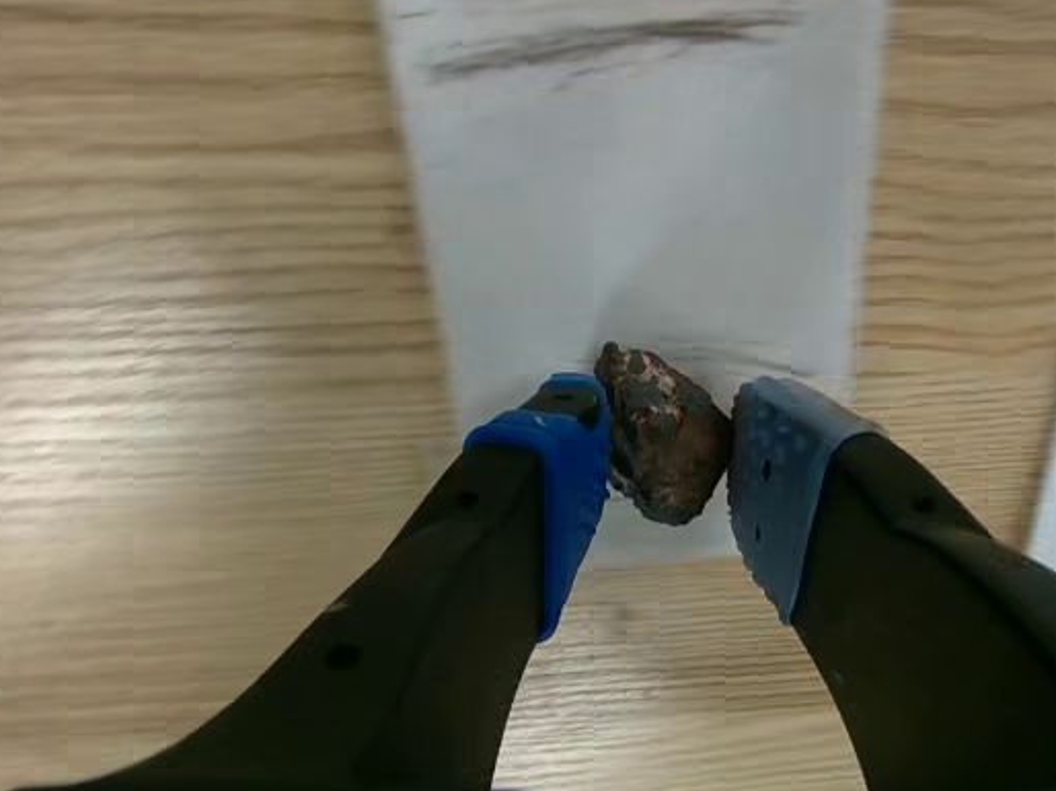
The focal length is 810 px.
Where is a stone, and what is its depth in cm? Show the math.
Location: (660, 434)
Endpoints: (610, 439), (730, 421)
Span in pixels = √((730 − 610)² + (439 − 421)²) = 121 px
Actual span ≈ 2.0 cm
Distance = focal length × actual span ÷ span in pixels = 810 × 2.0 ÷ 121 = 13.4 cm
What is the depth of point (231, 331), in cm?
12.9
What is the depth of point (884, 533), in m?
0.10
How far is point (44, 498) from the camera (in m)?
0.14
